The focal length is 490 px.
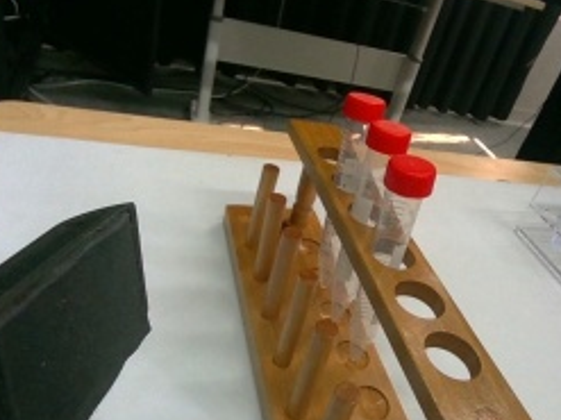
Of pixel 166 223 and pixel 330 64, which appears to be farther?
pixel 330 64

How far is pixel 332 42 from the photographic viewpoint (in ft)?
5.780

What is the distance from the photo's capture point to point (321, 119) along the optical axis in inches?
83.00

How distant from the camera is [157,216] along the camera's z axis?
0.353 metres

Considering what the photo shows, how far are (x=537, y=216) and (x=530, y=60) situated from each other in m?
2.395

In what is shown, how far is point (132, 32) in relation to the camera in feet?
5.301

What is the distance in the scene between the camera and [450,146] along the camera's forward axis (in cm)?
223.5

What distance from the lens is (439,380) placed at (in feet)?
0.559

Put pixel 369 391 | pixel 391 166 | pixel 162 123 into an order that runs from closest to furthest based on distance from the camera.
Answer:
pixel 391 166 → pixel 369 391 → pixel 162 123

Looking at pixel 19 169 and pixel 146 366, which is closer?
pixel 146 366

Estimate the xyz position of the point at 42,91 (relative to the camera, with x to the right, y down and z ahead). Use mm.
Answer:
(-810, -406, 1791)

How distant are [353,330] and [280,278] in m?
0.047

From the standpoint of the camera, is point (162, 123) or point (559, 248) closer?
point (559, 248)

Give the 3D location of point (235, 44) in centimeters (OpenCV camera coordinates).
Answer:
(-15.1, -57.3, 172.7)

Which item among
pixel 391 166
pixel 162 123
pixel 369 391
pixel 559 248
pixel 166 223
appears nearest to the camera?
pixel 391 166

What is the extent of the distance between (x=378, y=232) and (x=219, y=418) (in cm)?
11.6

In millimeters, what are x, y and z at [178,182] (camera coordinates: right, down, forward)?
(-77, -21, 394)

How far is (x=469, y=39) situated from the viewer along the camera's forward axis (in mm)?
2325

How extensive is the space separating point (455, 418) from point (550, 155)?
64.55 inches

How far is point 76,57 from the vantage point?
2.067 meters

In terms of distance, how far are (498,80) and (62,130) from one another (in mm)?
2527

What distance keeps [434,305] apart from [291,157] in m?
0.320

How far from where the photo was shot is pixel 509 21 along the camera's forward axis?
2334mm
